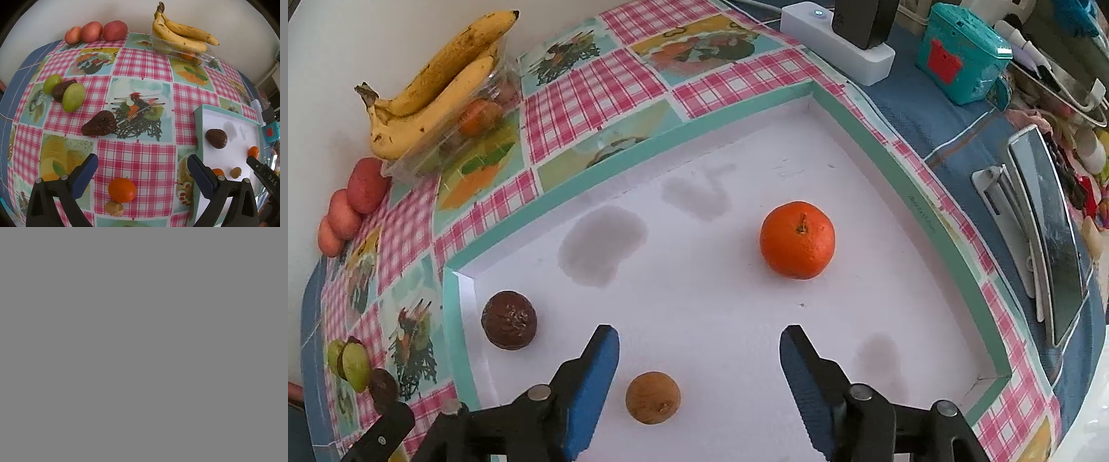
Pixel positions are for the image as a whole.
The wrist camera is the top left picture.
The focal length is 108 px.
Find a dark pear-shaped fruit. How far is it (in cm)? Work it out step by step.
Location: (99, 124)
Opposite edges: (94, 115), (101, 136)
Span in pixels = sqrt((101 - 94)**2 + (136 - 115)**2) = 22 px
True span ~ 3.0 cm
Depth = focal length * true span / span in pixels = 108 * 3.0 / 22 = 14.7 cm
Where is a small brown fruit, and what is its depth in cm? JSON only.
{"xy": [114, 208], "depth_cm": 10.5}
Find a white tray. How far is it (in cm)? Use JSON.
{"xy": [198, 125], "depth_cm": 16.3}
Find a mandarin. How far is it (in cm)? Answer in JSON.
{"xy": [122, 189], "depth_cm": 10.9}
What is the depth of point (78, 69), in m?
0.193
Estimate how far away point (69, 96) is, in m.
0.137
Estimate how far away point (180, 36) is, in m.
0.212
